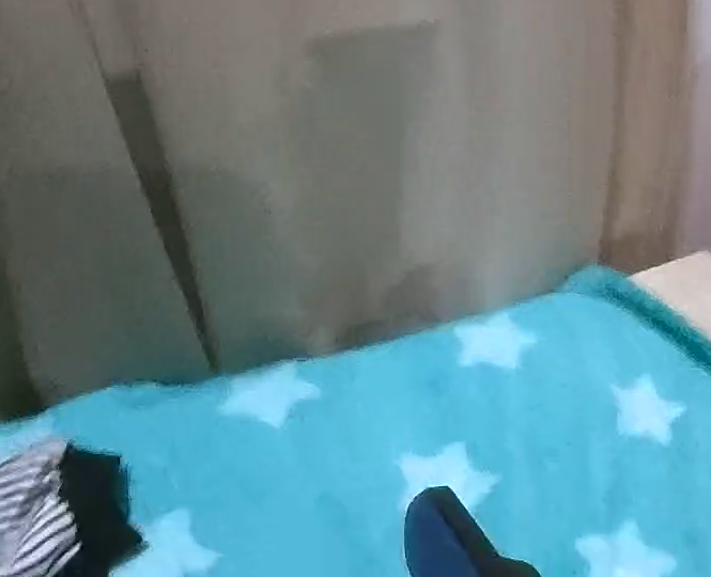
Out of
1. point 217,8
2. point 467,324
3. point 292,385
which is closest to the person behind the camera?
point 217,8

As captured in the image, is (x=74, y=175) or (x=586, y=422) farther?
(x=586, y=422)

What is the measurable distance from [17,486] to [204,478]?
0.095 m

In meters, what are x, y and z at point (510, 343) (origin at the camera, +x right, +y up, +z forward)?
(0.098, -0.033, 0.405)

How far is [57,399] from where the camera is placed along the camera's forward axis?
37.6cm

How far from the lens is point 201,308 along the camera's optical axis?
389mm

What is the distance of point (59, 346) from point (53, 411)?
4.0 cm

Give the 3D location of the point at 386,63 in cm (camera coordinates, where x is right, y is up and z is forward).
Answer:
(2.1, 12.1, 34.3)

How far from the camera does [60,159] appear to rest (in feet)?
0.966

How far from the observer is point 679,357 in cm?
39.5

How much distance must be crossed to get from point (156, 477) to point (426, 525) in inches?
9.64

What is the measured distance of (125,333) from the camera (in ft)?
1.227

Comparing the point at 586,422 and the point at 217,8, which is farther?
the point at 586,422

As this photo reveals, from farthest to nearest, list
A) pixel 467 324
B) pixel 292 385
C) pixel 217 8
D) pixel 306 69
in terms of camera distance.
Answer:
pixel 467 324 > pixel 292 385 > pixel 306 69 > pixel 217 8

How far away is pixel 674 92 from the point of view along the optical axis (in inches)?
18.21

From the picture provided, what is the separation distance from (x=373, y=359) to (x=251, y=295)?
0.273ft

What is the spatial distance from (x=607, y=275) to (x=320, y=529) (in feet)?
0.916

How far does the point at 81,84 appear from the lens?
0.903ft

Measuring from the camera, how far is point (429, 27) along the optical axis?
341 millimetres

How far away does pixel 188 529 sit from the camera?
0.970 feet

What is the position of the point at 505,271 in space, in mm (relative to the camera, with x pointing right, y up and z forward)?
(108, 12, 465)

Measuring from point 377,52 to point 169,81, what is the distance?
0.369ft
